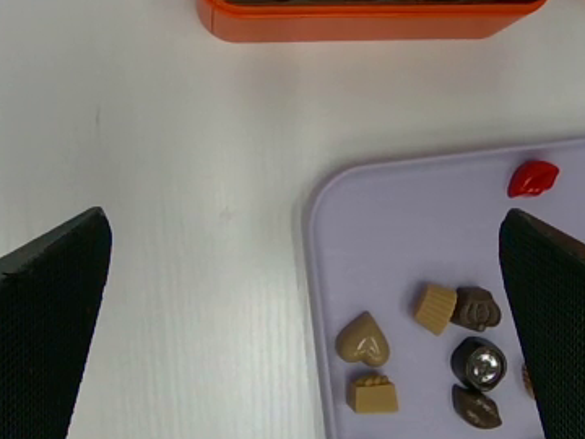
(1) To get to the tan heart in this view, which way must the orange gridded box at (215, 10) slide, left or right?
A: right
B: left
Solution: A: right
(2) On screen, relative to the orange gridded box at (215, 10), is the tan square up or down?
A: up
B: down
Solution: B: down
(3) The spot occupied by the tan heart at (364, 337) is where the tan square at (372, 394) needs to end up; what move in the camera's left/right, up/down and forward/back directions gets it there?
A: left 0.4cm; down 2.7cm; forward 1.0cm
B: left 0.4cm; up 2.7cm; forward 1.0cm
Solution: B: left 0.4cm; up 2.7cm; forward 1.0cm
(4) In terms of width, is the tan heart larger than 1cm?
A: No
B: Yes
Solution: B: Yes
